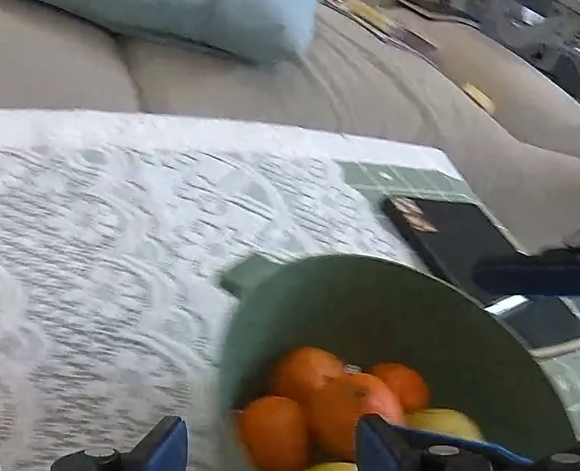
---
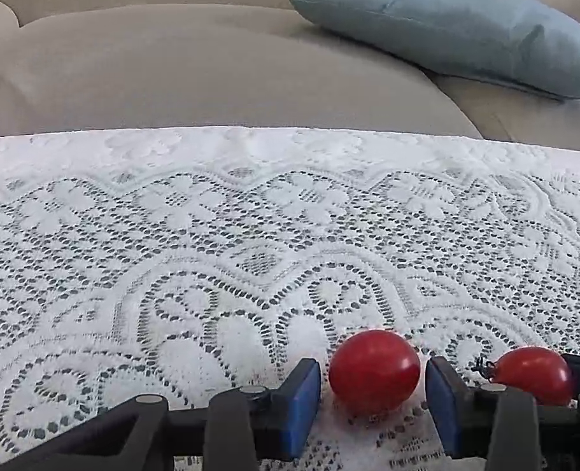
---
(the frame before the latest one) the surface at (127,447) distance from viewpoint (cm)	25.7
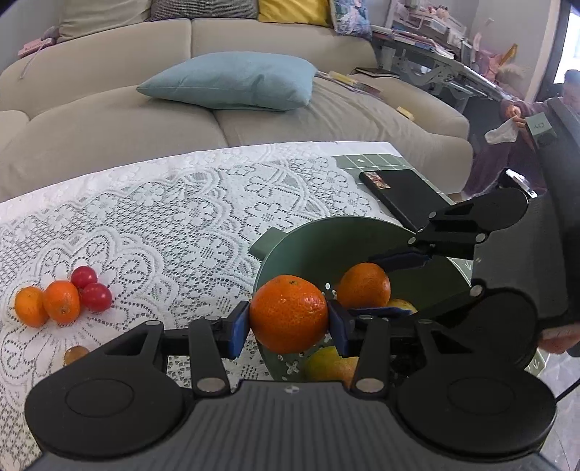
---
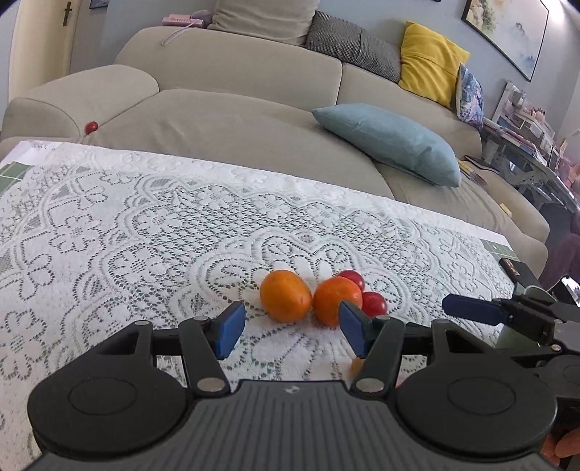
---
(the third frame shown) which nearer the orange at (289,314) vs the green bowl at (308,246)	orange
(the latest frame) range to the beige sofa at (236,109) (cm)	66.6
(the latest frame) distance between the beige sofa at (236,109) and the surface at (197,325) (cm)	70.4
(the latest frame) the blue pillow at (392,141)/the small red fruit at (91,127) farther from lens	blue pillow
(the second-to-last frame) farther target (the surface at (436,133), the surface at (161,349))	surface at (436,133)
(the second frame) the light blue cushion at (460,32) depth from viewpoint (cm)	54.4
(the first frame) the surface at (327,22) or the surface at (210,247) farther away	surface at (327,22)
